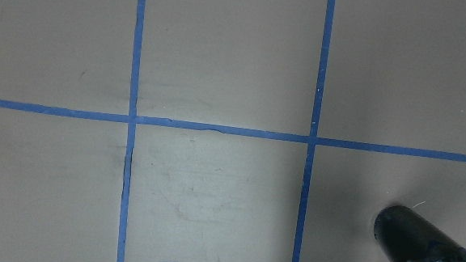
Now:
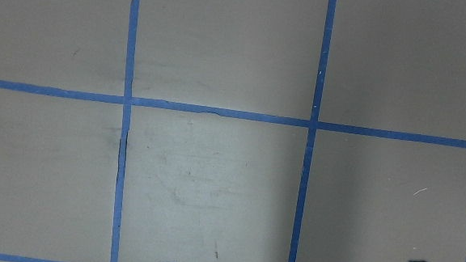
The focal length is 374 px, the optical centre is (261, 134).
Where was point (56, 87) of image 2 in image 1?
[63, 107]
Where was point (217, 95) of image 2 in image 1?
[218, 112]
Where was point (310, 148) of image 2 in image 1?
[309, 163]
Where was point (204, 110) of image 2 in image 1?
[206, 127]
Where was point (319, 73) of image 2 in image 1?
[317, 90]
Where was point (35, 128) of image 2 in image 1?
[43, 146]
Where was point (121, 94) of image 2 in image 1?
[126, 113]
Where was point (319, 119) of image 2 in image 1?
[318, 135]
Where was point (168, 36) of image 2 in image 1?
[171, 57]
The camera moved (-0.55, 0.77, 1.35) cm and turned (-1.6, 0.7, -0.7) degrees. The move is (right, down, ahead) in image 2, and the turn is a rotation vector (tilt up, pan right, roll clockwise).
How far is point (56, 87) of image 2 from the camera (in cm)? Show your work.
Match in image 1: (63, 107)
Lens distortion: small
With the camera's turn undone = (63, 107) rotated by (1.6, -0.7, 0.7) degrees = (57, 94)
Disparity in y = 94 - 87 = 7 px, too small to triangulate
Depth ≈ 47.7 cm
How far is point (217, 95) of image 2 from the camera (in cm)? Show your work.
Match in image 1: (218, 112)
Lens distortion: small
With the camera's turn undone = (218, 112) rotated by (1.6, -0.7, 0.7) degrees = (214, 101)
Disparity in y = 101 - 95 = 6 px, too small to triangulate
Depth ≈ 47.9 cm
